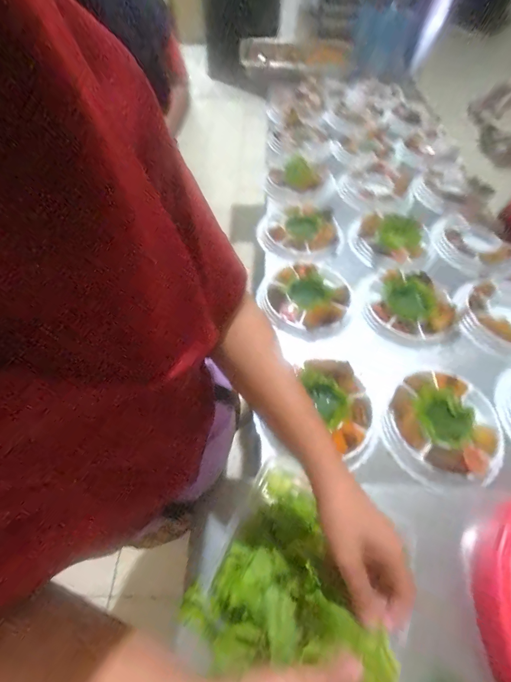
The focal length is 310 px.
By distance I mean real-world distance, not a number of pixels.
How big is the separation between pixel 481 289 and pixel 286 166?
73.7cm

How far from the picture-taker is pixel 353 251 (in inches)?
33.20

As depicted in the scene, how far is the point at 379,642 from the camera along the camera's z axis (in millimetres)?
237

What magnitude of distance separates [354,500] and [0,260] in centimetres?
41.1

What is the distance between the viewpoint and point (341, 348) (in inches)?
32.39

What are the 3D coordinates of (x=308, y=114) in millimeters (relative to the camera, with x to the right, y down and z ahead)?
(199, -852, 1167)

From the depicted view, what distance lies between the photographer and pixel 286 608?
0.342 meters

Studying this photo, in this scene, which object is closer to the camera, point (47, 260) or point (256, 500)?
point (47, 260)

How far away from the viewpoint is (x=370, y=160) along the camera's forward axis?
43.09 inches

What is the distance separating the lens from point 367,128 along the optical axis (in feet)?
3.919

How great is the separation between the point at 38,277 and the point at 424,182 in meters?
1.166

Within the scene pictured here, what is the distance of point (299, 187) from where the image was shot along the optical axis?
1.033 m

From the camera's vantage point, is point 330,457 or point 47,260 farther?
point 47,260

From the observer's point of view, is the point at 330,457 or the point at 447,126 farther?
the point at 447,126

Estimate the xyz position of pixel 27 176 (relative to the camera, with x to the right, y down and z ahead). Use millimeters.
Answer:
(-211, -152, 288)

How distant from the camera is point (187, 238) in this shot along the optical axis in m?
0.311

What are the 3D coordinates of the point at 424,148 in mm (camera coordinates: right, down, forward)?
(573, -652, 1052)

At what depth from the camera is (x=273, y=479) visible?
1.631 feet

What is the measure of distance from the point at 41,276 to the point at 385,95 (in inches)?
64.17

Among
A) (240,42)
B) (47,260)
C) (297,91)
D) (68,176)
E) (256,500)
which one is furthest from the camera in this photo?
(240,42)

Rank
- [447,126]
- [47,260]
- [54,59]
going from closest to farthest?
[54,59] < [47,260] < [447,126]

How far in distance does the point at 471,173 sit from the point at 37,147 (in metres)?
1.210

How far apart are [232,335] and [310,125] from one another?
46.13 inches
